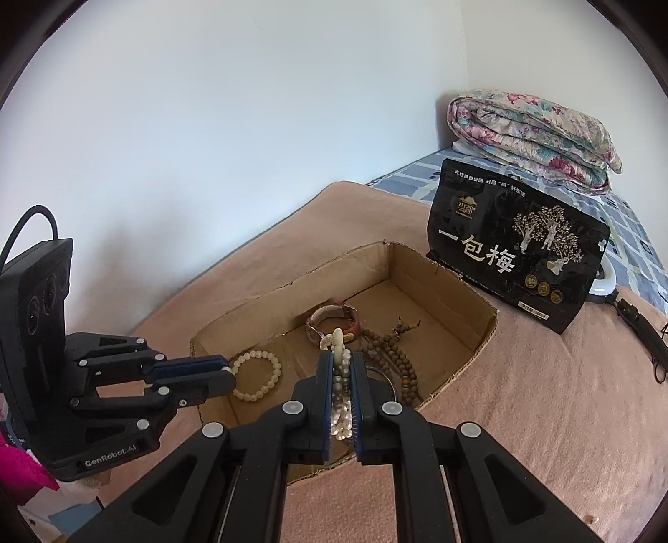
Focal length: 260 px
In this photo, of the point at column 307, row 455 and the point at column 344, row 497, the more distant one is the point at column 344, row 497.
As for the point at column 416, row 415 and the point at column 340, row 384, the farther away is the point at column 340, row 384.
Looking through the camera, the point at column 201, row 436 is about 6.1 cm away.
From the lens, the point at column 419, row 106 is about 68.5 cm away.
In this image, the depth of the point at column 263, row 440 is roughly 6.3 cm.
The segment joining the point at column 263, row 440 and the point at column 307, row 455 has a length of 1.4 cm.
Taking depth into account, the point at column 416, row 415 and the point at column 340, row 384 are 4.3 cm apart.
